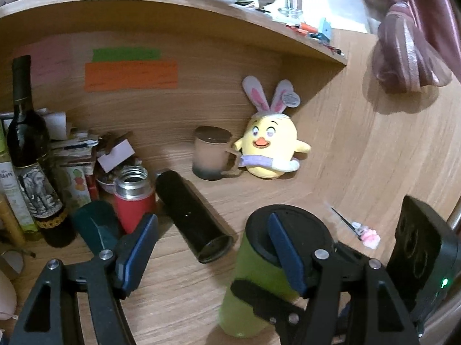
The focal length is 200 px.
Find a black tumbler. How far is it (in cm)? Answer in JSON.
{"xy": [192, 214], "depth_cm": 30.0}
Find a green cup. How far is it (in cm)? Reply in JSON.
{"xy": [256, 281], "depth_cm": 11.1}
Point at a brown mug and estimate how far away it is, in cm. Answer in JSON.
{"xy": [211, 153], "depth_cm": 45.4}
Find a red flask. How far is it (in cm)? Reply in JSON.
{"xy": [134, 198], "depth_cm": 24.0}
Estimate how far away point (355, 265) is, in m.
0.067
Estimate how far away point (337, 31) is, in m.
0.335
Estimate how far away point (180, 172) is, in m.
0.511
